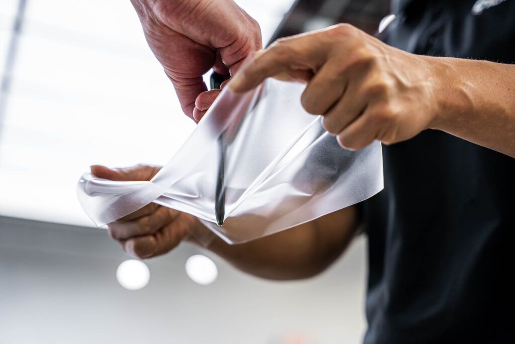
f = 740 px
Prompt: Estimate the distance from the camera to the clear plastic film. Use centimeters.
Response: 62.2 cm

